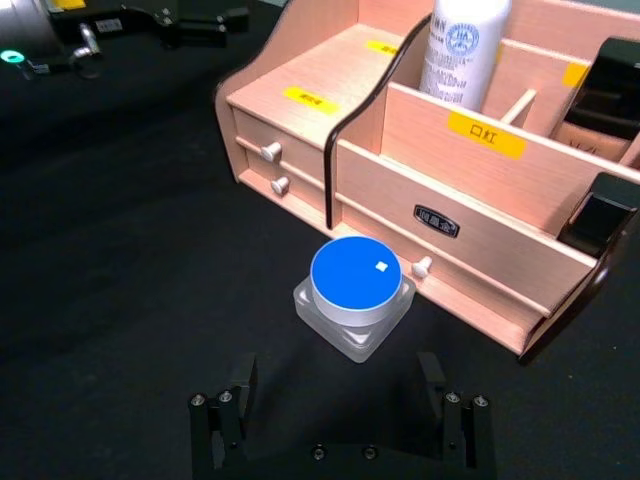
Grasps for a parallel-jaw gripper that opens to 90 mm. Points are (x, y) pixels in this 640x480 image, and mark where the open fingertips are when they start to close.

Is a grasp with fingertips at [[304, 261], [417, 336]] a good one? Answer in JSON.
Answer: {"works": true}

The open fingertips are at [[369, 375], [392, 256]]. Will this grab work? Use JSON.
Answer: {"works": false, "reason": "blocked"}

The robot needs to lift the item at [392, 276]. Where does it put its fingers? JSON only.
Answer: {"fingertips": [[304, 265], [407, 339]]}

